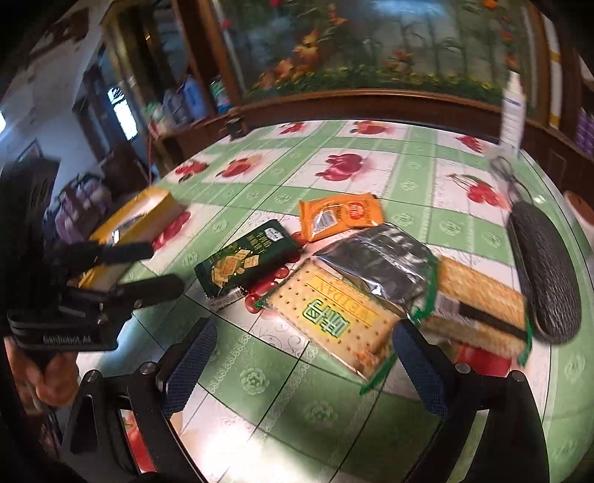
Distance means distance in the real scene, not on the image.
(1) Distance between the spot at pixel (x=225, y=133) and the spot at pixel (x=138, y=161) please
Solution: About 272.5 centimetres
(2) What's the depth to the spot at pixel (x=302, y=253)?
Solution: About 21.4 centimetres
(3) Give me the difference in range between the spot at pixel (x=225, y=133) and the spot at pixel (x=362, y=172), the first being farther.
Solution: About 104.8 centimetres
